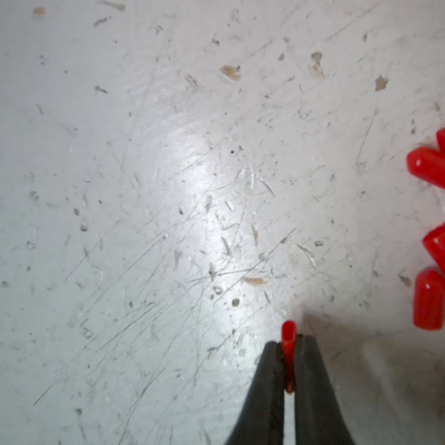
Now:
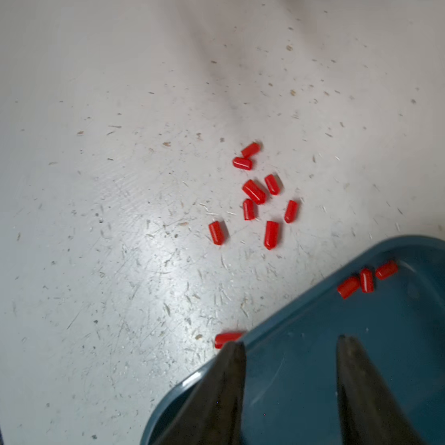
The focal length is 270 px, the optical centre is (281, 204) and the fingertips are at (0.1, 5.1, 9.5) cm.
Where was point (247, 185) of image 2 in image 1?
[440, 233]
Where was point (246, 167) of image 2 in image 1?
[444, 180]
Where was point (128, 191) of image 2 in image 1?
[138, 175]
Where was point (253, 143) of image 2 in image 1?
out of view
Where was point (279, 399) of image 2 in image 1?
out of view
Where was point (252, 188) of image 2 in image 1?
out of view
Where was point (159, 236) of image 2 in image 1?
[199, 292]
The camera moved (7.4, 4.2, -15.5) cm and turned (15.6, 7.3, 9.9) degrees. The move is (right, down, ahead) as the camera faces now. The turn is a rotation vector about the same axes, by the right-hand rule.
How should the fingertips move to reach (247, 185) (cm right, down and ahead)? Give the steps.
In image 1: (440, 233)
Lens distortion: small
Without the rotation = (440, 233) rotated by (-15.6, -7.3, -9.9) degrees = (412, 281)
Shift in x = 412 - 247 = 165 px
Pixels from centre = 412 - 281 = 131 px
Depth = (focal length * move right - pixels from centre * move ahead) / shift = (270 * 7.4 - 131 * (-15.5)) / 165 = (1998 - (-2030.5)) / 165 = 4028.5 / 165 = 24.4 cm
Right of the camera = (x - centre x) * depth / focal length = (247 - 281) * 24.4 / 270 = -3.1 cm
Down from the camera = (y - centre y) * depth / focal length = (185 - 204) * 24.4 / 270 = -1.7 cm
Offset = (right, down, depth) - fingertips = (-3.1, -1.7, 24.4) - (0.1, 5.1, 9.5) = (-3.2, -6.8, 14.9) cm
Between the fingers? no
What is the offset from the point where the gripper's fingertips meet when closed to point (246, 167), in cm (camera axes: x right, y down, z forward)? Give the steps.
In image 1: (444, 180)
Lens distortion: small
Without the rotation = (444, 180) rotated by (-15.6, -7.3, -9.9) degrees = (400, 230)
Shift in x = 400 - 246 = 154 px
Pixels from centre = 400 - 281 = 119 px
Depth = (focal length * move right - pixels from centre * move ahead) / shift = (270 * 7.4 - 119 * (-15.5)) / 154 = (1998 - (-1844.5)) / 154 = 3842.5 / 154 = 25.0 cm
Right of the camera = (x - centre x) * depth / focal length = (246 - 281) * 25.0 / 270 = -3.2 cm
Down from the camera = (y - centre y) * depth / focal length = (167 - 204) * 25.0 / 270 = -3.4 cm
Offset = (right, down, depth) - fingertips = (-3.2, -3.4, 25.0) - (0.1, 5.1, 9.5) = (-3.3, -8.5, 15.5) cm
Between the fingers? no
